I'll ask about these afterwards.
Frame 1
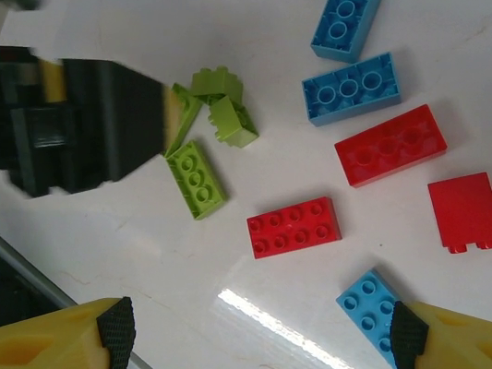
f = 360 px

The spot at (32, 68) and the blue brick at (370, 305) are 22.8 cm apart.
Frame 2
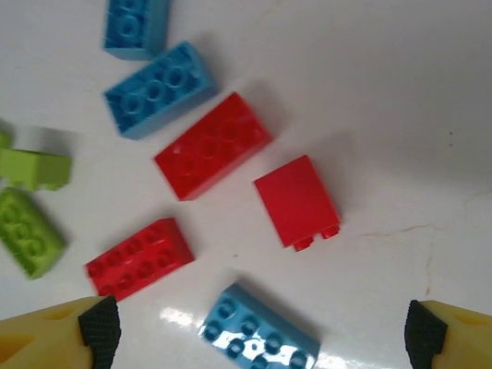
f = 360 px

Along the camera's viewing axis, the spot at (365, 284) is 20.1 cm out.
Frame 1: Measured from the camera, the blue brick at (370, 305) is 23.1 cm away.
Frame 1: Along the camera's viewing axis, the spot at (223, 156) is 31.5 cm out.
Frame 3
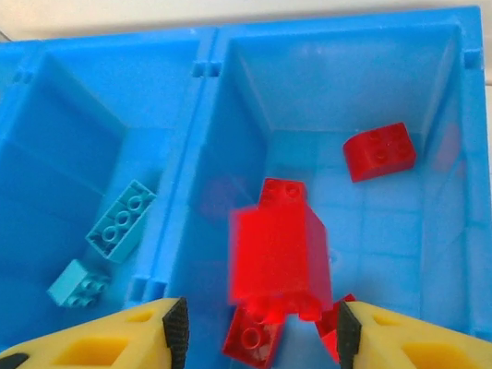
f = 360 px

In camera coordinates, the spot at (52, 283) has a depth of 30.0 cm.
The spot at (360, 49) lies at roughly 22.0 cm from the camera.
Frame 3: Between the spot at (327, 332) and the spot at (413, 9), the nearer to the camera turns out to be the spot at (327, 332).
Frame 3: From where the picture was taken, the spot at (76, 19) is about 41.7 cm away.
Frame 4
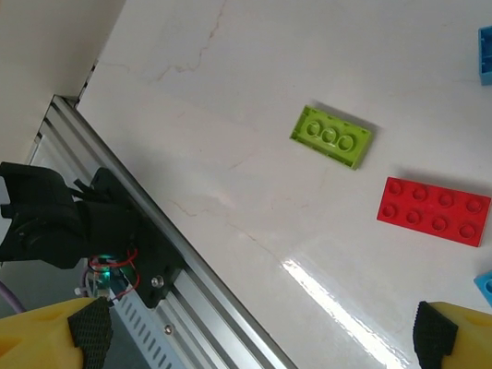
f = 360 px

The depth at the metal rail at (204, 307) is 36.1 cm.
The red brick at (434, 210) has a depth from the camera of 22.9 cm.
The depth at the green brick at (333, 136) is 29.1 cm.
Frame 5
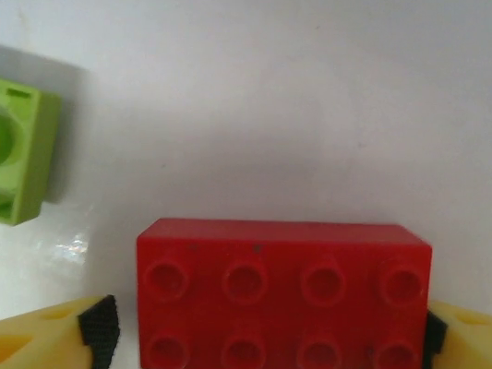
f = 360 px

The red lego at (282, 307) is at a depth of 7.8 cm.
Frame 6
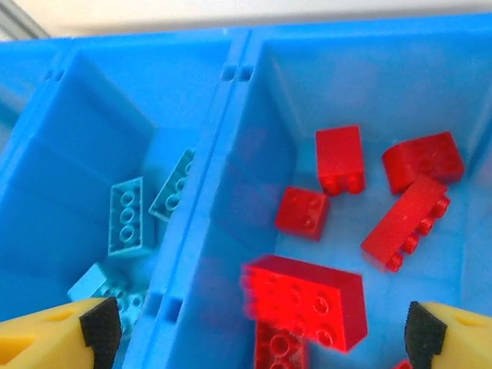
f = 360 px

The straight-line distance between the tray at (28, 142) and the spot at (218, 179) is 15.1 cm.
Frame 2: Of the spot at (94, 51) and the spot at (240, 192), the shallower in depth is the spot at (240, 192).
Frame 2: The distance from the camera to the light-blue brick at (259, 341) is 19.9 cm.
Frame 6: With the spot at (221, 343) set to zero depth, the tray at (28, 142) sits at 4.7 cm.
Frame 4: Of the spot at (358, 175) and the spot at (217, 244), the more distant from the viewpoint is the spot at (217, 244).
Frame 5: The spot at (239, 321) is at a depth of 7.9 cm.
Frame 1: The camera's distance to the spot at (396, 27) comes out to 26.1 cm.
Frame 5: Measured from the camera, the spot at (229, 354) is 7.8 cm away.
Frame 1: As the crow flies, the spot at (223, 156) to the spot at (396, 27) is 16.7 cm.
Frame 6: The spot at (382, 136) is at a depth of 27.2 cm.
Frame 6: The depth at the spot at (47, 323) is 7.5 cm.
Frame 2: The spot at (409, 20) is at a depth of 19.7 cm.
